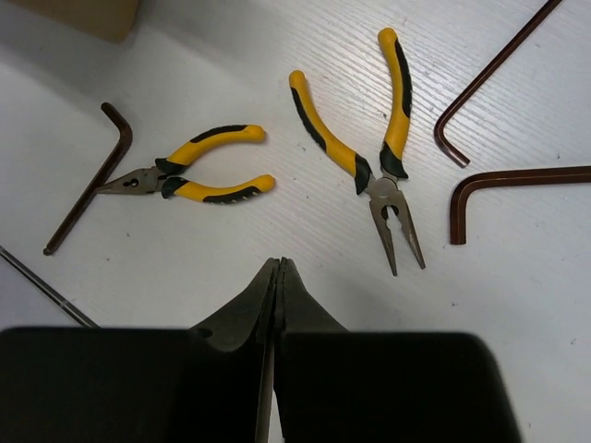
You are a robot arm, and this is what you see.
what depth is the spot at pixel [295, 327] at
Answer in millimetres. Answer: Maybe 81 mm.
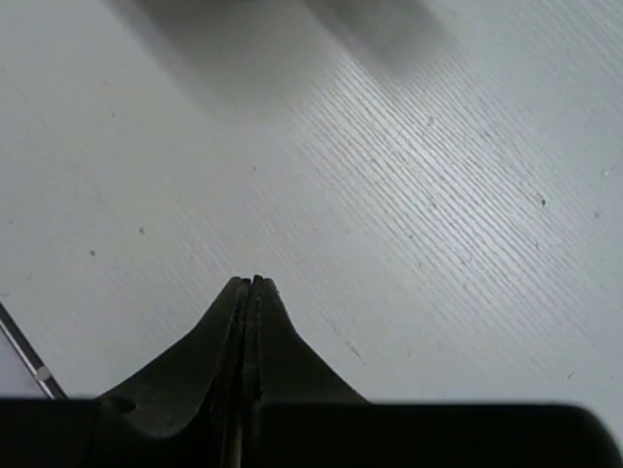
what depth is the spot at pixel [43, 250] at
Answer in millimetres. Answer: Maybe 387 mm.
